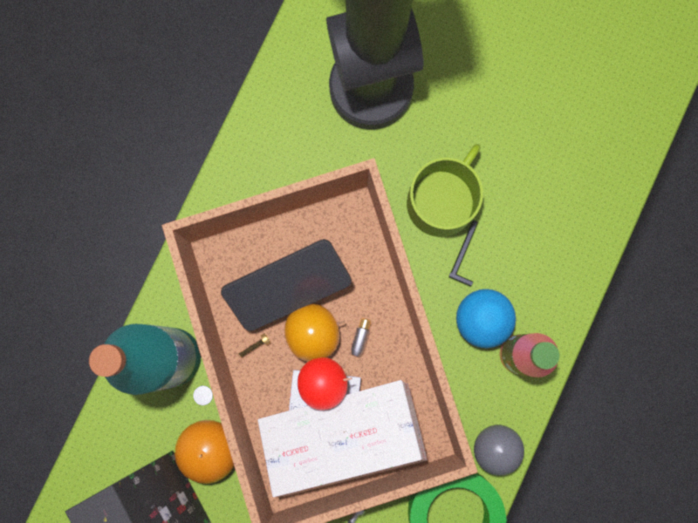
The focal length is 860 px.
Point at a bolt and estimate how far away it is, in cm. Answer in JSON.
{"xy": [256, 345], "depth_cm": 109.7}
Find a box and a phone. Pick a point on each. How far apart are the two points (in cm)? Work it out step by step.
Box: at (342, 440), depth ≈ 100.7 cm
Phone: at (286, 285), depth ≈ 104.4 cm
Offset in the image plane ≈ 19.3 cm
Depth offset = 104.4 - 100.7 = 3.7 cm
Total distance = √(offset in the image plane² + depth offset²) = √(19.3² + 3.7²) = 19.7 cm
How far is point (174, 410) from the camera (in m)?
1.10
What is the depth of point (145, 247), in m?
1.81
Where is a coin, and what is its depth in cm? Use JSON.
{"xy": [202, 395], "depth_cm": 110.2}
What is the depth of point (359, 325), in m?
1.10
